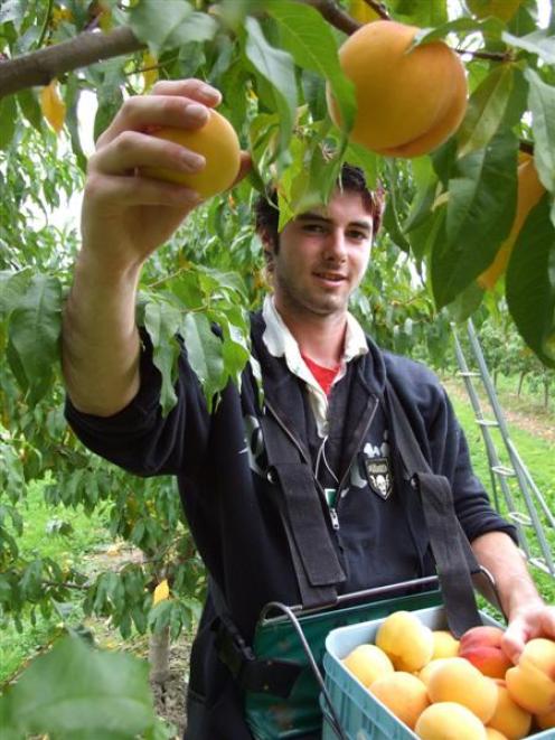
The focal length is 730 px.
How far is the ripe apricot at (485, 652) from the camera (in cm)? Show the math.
Edge pixels: (490, 626), (490, 677)
True size ≈ 8.3 cm
Size in pixels = 677 − 626 = 51 px
Depth = focal length × true size / size in pixels = 730 × 8.3 / 51 = 118.8 cm
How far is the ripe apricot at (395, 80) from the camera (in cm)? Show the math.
Edge pixels: (403, 23), (403, 158)
True size ≈ 9.4 cm
Size in pixels = 158 − 23 = 135 px
Depth = focal length × true size / size in pixels = 730 × 9.4 / 135 = 50.8 cm
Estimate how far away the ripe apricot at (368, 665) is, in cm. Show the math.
Edge pixels: (356, 647), (380, 678)
True size ≈ 6.2 cm
Size in pixels = √((380 − 356)² + (678 − 647)²) = 39 px
Depth = focal length × true size / size in pixels = 730 × 6.2 / 39 = 116.1 cm
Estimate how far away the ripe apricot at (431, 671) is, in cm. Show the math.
Edge pixels: (446, 659), (423, 684)
True size ≈ 5.3 cm
Size in pixels = √((446 − 423)² + (684 − 659)²) = 34 px
Depth = focal length × true size / size in pixels = 730 × 5.3 / 34 = 113.8 cm
